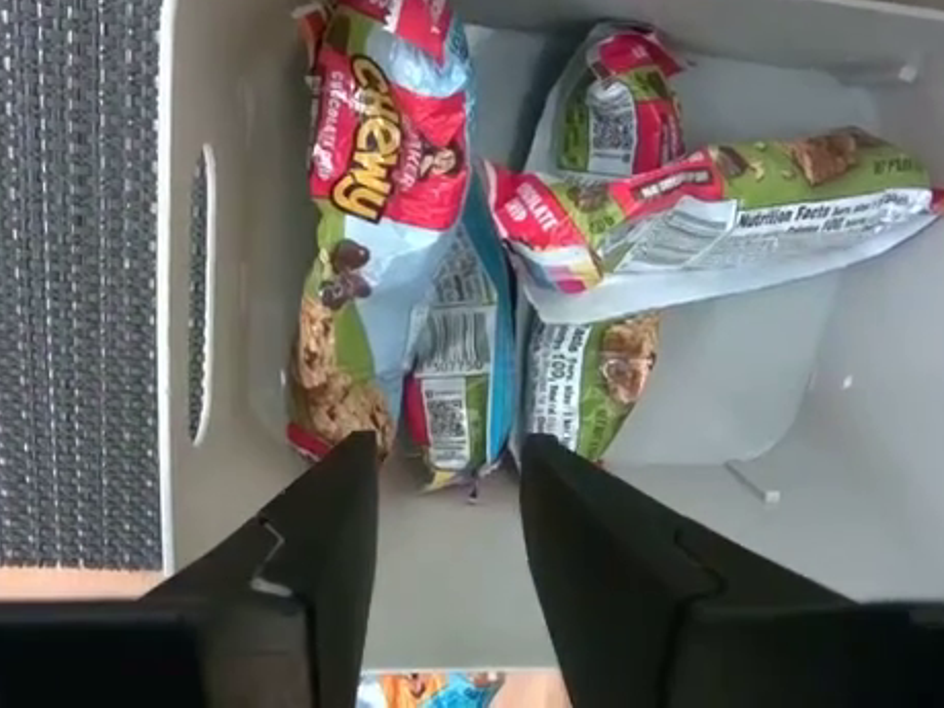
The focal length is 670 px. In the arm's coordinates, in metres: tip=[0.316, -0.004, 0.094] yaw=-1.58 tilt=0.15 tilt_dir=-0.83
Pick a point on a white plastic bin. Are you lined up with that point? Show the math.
White plastic bin: at (908, 524)
Going straight down, the gripper lands at: (405, 363)
Gap right in the picture ≈ 0.129 m
Gap up in the picture ≈ -0.042 m
Picture right, in the arm's axes = (cos(yaw), sin(yaw)) = (cos(-1.58), sin(-1.58)) = (-0.009, -1.000)
Picture up, in the arm's axes = (-sin(yaw), cos(yaw)) = (1.000, -0.009)
Move = gap right × picture right + gap up × picture up = 0.129 × (-0.009, -1.000) + (-0.042) × (1.000, -0.009) = (-0.043, -0.129) m
New position = tip + move = (0.316, -0.004) + (-0.043, -0.129) = (0.273, -0.133) m
Distance to move = √((-0.043)² + (-0.129)²) = 0.136 m
Lined up (within 0.02 m)? 0.136 ≥ 0.02, so no
